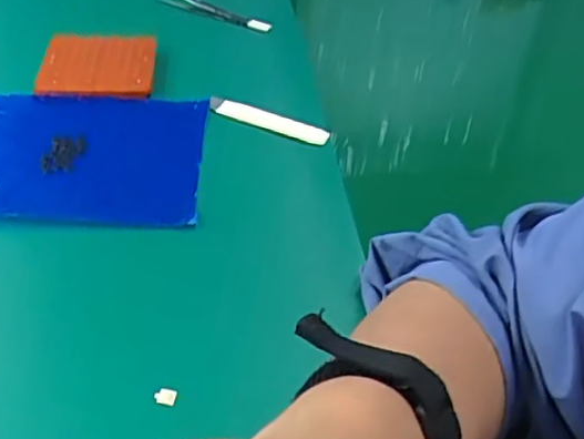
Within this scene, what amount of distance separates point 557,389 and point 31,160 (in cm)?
37.0

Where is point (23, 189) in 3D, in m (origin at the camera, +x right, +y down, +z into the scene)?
(-0.181, -0.021, 0.448)

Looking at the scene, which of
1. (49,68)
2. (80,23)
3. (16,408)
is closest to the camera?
(16,408)

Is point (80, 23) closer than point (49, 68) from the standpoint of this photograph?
No

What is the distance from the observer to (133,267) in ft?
1.391

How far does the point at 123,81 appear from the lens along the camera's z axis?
1.724 feet

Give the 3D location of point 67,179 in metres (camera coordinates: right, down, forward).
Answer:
(-0.154, -0.028, 0.456)

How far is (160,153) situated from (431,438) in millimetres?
303

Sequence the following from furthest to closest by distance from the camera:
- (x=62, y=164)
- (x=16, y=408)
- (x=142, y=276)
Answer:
1. (x=62, y=164)
2. (x=142, y=276)
3. (x=16, y=408)

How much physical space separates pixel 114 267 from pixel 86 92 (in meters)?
0.173

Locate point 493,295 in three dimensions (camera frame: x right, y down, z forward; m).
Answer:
(0.093, 0.035, 0.310)

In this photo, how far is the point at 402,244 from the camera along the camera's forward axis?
0.361 m

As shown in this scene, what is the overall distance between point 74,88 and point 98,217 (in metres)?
0.153

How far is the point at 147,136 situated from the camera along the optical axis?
478mm

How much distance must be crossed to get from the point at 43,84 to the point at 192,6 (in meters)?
0.198

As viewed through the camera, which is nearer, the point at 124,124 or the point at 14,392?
the point at 14,392

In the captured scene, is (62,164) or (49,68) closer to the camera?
(62,164)

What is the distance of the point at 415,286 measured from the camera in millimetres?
325

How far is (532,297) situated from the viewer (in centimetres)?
29.3

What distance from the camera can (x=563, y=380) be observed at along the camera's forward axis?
0.901ft

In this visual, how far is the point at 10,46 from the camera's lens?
1.474 metres

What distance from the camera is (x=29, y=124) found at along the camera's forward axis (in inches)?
19.46

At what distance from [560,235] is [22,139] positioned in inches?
14.59
